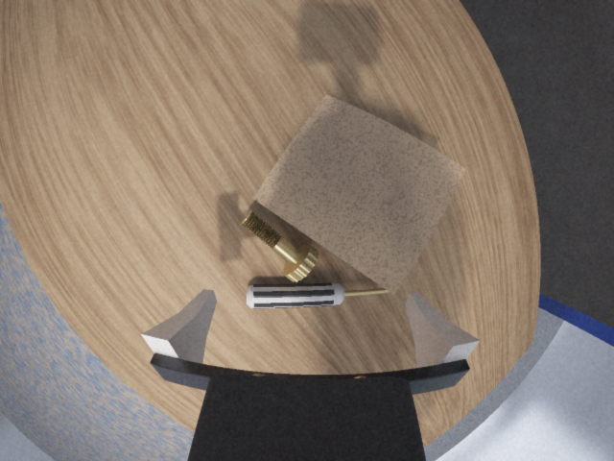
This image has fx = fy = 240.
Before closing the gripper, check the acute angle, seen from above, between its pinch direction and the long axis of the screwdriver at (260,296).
approx. 4 degrees
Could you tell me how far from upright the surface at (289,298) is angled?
approx. 79 degrees
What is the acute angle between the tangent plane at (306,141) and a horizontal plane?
approx. 32 degrees
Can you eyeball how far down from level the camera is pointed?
approx. 72 degrees
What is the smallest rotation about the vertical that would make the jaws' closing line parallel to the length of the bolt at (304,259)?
approx. 43 degrees
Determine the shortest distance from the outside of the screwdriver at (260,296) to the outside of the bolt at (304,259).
approx. 7 millimetres
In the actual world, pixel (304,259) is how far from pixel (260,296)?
approx. 43 millimetres
